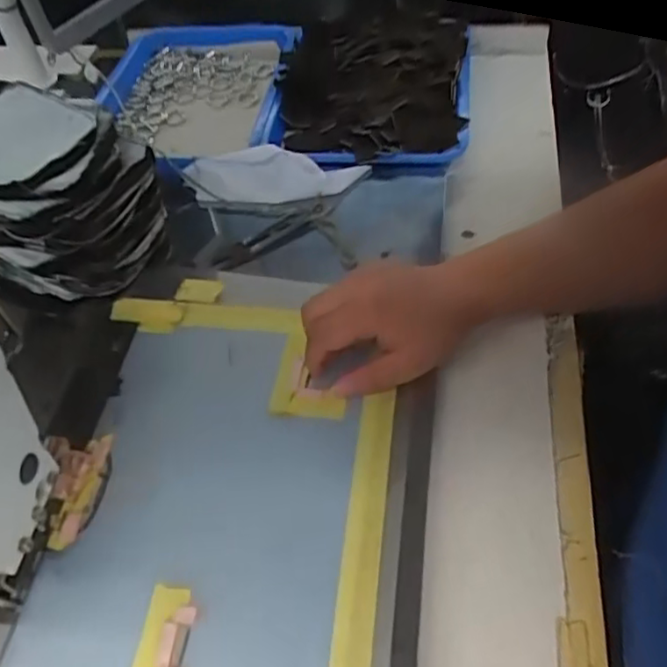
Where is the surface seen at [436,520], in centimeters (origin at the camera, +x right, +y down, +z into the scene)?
(7.1, 12.9, 43.9)

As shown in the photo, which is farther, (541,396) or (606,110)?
(606,110)

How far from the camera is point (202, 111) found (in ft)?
2.53

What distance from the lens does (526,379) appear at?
1.694 ft

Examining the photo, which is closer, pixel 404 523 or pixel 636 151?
pixel 404 523

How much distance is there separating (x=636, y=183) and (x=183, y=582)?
1.426 feet

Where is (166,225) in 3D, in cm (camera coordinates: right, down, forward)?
(-15.9, -10.2, 60.4)

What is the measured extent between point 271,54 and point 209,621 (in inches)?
26.09

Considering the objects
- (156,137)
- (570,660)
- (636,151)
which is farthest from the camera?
(636,151)

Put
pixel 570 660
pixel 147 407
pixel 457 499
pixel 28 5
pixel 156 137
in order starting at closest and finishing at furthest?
1. pixel 570 660
2. pixel 457 499
3. pixel 147 407
4. pixel 28 5
5. pixel 156 137

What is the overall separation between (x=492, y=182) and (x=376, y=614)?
43.7cm

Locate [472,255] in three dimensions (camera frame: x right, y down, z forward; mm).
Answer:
(106, -59, 485)

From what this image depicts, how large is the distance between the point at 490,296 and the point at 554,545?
0.584 feet

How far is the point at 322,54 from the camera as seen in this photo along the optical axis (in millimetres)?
717

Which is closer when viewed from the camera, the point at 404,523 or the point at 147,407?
the point at 404,523

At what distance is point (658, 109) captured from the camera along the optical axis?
84.5cm

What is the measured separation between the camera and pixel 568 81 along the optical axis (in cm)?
74.5

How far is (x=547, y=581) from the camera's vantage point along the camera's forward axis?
41.4 cm

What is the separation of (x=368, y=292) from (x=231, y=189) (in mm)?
246

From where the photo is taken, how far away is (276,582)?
16.54 inches

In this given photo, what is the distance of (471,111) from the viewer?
2.121 feet

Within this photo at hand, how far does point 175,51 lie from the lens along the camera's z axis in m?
0.80
